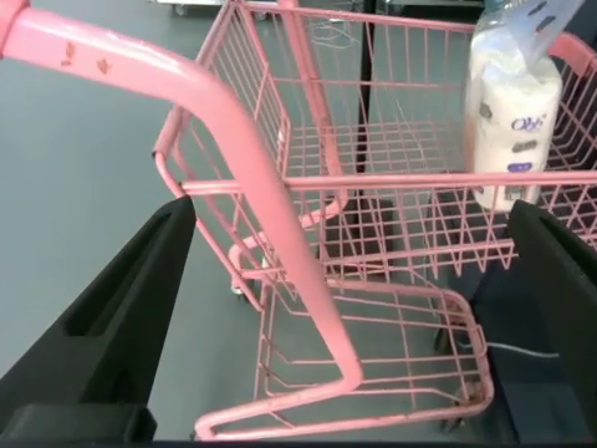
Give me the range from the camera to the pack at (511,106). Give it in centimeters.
Roughly 39.2 centimeters
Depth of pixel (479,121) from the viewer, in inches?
Roughly 17.4 inches
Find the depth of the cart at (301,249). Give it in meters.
Roughly 0.358 meters
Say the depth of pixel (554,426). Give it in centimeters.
Roughly 71.8 centimeters
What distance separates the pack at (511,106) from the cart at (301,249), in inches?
Roughly 9.9 inches
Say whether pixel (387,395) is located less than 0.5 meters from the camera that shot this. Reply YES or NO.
NO
